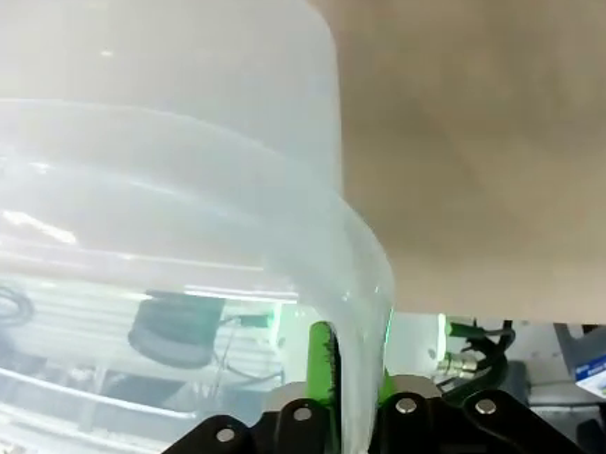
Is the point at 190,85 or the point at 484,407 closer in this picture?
the point at 484,407

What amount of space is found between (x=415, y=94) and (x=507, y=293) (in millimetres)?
128

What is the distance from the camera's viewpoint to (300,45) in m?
0.150

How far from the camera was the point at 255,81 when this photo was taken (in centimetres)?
15.9

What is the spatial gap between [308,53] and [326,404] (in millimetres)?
103

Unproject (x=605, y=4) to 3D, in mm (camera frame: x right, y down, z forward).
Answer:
(89, -68, 122)

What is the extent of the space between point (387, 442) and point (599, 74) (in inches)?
5.17

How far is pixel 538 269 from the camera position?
0.728ft

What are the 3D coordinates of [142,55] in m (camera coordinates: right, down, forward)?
(-0.053, -0.057, 0.156)

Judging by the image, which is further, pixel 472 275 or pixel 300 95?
pixel 472 275

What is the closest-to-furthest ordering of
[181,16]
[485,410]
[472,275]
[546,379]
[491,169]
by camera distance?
[485,410] < [181,16] < [491,169] < [472,275] < [546,379]

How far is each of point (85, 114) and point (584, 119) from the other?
0.597 feet

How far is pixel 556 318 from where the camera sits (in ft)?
0.822

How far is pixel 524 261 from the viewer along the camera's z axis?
218 millimetres

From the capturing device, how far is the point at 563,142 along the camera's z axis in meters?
0.165

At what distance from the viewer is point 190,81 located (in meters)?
0.161

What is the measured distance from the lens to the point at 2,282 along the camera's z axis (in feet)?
0.850

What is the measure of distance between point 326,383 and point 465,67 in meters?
0.105

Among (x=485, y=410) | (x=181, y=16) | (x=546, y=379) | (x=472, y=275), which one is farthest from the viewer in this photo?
(x=546, y=379)

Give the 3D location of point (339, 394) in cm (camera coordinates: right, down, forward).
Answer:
(0.8, 4.0, 11.6)

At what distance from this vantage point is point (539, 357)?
6.662ft

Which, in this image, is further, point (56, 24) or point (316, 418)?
point (56, 24)

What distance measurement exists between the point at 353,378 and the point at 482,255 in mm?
126
